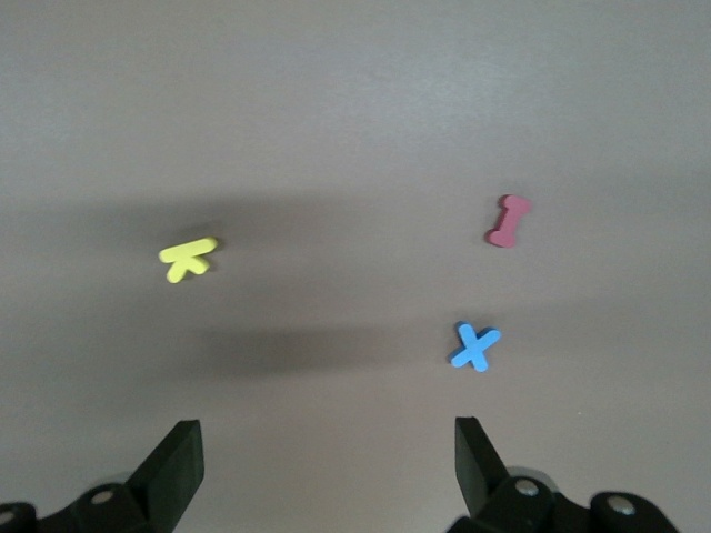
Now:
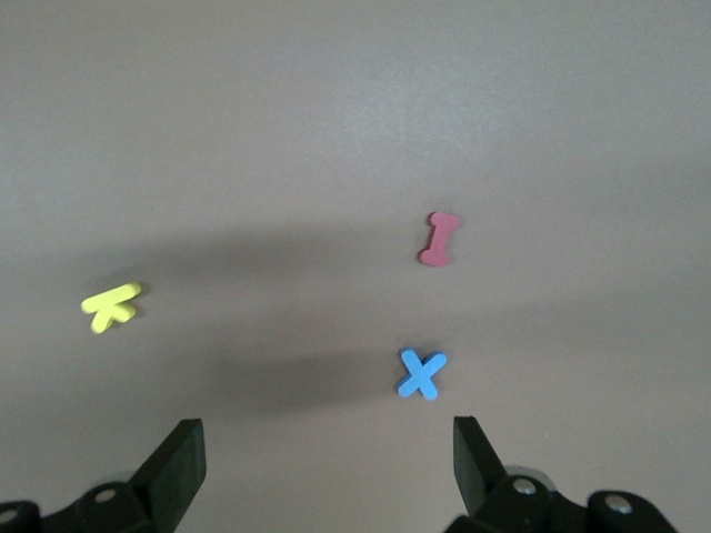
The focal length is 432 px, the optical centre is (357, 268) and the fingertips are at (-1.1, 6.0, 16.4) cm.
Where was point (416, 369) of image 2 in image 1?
[471, 342]
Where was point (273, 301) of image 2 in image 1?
[343, 267]
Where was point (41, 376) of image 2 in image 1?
[114, 320]
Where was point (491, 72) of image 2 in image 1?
[579, 63]
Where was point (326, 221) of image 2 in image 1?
[403, 194]
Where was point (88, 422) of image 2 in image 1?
[155, 367]
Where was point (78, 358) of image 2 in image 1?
[151, 305]
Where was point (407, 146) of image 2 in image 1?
[489, 128]
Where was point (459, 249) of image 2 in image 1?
[526, 232]
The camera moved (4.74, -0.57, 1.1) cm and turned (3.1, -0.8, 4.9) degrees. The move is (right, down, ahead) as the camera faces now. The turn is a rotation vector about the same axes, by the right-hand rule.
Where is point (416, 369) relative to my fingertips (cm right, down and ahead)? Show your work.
Same point in image 1: (471, 342)
Lens distortion: small
With the camera's turn undone = (471, 342) rotated by (-3.1, 0.8, -4.9) degrees = (486, 356)
Parallax in x = 486 - 416 = 70 px
Pixels from centre = 486 - 357 = 129 px
Depth = (focal length * move right - pixels from centre * move ahead) / parallax = (432 * 4.74 - 129 * 1.1) / 70 = (2047.68 - 141.9) / 70 = 1905.78 / 70 = 27.2 cm
Right of the camera = (x - centre x) * depth / focal length = (416 - 357) * 27.2 / 432 = 3.7 cm
Down from the camera = (y - centre y) * depth / focal length = (369 - 268) * 27.2 / 432 = 6.4 cm
From the fingertips = (right, down, depth) - fingertips = (3.7, 6.4, 27.2) - (-1.1, 6.0, 16.4) = (4.8, 0.4, 10.8) cm
Between the fingers? no
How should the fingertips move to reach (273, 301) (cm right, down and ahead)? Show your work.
Same point in image 1: (343, 267)
Lens distortion: small
With the camera's turn undone = (343, 267) rotated by (-3.1, 0.8, -4.9) degrees = (350, 291)
Parallax in x = 350 - 273 = 77 px
Pixels from centre = 350 - 357 = -7 px
Depth = (focal length * move right - pixels from centre * move ahead) / parallax = (432 * 4.74 - (-7) * 1.1) / 77 = (2047.68 - (-7.7)) / 77 = 2055.38 / 77 = 26.7 cm
Right of the camera = (x - centre x) * depth / focal length = (273 - 357) * 26.7 / 432 = -5.2 cm
Down from the camera = (y - centre y) * depth / focal length = (301 - 268) * 26.7 / 432 = 2.0 cm
From the fingertips = (right, down, depth) - fingertips = (-5.2, 2.0, 26.7) - (-1.1, 6.0, 16.4) = (-4.1, -4.0, 10.3) cm
Between the fingers? no
